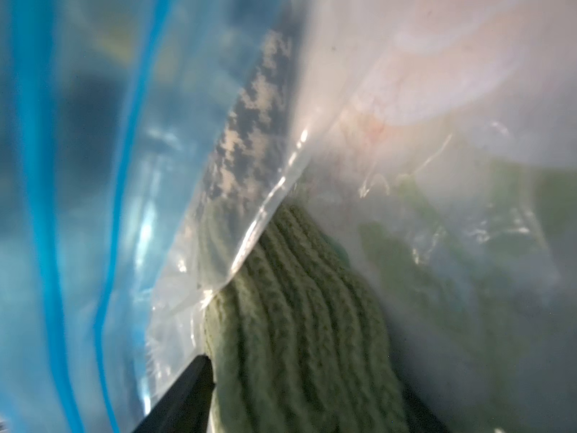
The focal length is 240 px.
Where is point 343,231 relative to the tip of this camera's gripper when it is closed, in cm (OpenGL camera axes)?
(2.8, 4.7, -1.3)

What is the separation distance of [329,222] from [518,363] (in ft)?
0.237

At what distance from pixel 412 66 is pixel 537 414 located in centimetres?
9.0

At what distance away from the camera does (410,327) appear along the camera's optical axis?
3.22 inches

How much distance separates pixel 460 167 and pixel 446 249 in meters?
0.022

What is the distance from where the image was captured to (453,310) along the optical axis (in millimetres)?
71

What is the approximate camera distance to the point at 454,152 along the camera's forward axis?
0.070 meters

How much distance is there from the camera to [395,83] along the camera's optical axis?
0.276 ft

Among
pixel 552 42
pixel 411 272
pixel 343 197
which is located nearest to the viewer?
pixel 552 42

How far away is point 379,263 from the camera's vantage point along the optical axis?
0.300ft

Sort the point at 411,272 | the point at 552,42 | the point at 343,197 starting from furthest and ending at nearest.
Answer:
the point at 343,197 → the point at 411,272 → the point at 552,42

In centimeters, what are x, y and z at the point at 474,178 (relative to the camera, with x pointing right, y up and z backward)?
(4.8, 0.9, -6.6)

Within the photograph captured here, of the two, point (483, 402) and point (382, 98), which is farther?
point (382, 98)

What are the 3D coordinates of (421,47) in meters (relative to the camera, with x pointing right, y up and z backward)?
(0.040, 0.048, -0.077)

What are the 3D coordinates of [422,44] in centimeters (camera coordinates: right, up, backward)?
(4.0, 4.8, -7.7)

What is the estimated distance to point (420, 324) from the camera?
3.11 inches

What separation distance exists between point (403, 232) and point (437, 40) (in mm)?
54

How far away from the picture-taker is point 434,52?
0.074 meters

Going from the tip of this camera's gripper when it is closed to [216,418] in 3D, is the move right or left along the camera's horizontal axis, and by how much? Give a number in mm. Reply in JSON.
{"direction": "left", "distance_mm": 19}

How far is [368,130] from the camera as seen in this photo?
0.094m

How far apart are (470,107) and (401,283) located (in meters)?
0.052

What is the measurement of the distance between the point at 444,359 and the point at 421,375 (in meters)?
0.011

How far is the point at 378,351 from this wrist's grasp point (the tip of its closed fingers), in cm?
3.8

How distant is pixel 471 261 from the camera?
67 millimetres

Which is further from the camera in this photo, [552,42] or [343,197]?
[343,197]
